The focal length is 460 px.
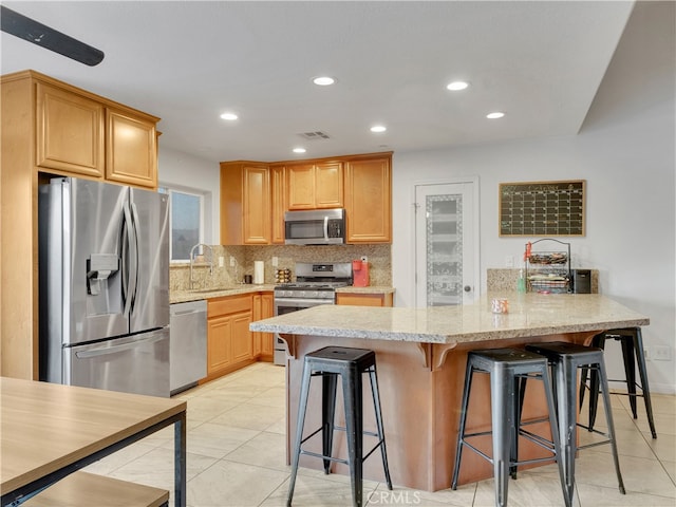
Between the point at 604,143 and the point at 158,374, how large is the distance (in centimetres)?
432

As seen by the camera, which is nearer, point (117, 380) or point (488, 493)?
point (488, 493)

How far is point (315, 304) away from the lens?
492 cm

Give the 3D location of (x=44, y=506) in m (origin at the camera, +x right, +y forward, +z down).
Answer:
(-0.83, 1.31, 0.72)

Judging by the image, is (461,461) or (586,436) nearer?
(461,461)

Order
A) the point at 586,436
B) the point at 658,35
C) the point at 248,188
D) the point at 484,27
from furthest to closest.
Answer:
the point at 248,188
the point at 658,35
the point at 586,436
the point at 484,27

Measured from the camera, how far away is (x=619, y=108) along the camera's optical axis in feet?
13.5

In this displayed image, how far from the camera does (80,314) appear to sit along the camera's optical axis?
9.59 ft

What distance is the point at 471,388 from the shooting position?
2502mm

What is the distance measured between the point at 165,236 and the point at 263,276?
2239mm

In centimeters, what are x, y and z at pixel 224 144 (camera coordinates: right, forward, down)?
(-112, 456, -108)

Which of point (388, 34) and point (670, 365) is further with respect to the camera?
point (670, 365)

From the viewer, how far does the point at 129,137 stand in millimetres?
3471

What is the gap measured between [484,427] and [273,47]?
2.35m

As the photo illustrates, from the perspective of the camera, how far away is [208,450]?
2926 millimetres

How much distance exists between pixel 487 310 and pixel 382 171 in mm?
2463

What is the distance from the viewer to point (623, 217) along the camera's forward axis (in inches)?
164

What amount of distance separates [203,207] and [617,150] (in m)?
4.32

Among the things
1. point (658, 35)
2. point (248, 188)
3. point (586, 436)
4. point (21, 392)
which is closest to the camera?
point (21, 392)

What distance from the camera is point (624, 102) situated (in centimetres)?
409

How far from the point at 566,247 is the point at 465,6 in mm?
2968

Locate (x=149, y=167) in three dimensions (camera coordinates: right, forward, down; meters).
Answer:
(-1.50, 3.66, -0.68)

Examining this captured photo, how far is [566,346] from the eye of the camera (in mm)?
2471
